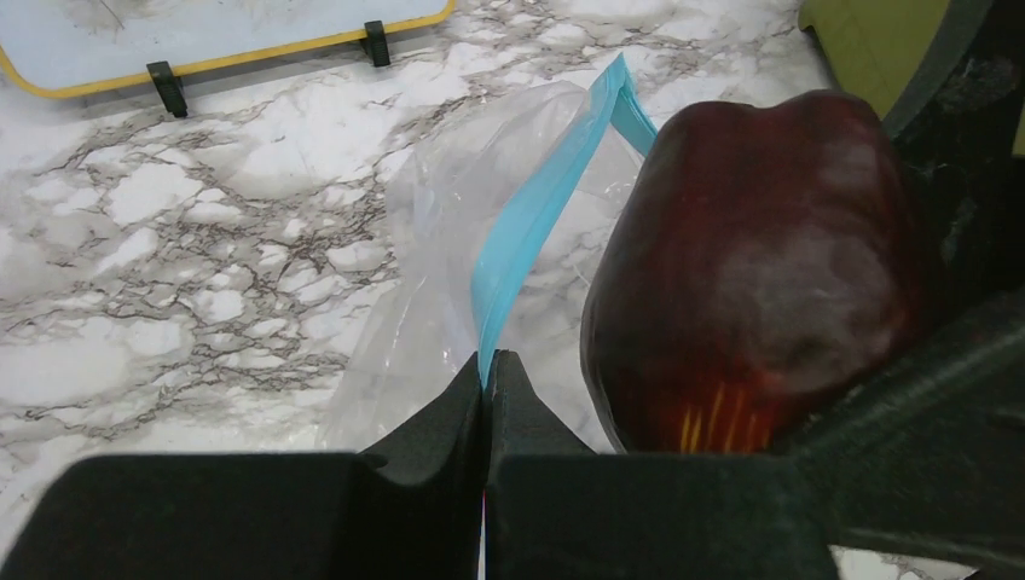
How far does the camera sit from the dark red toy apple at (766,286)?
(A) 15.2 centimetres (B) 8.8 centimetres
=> B
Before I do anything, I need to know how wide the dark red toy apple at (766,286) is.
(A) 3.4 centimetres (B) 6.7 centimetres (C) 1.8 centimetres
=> B
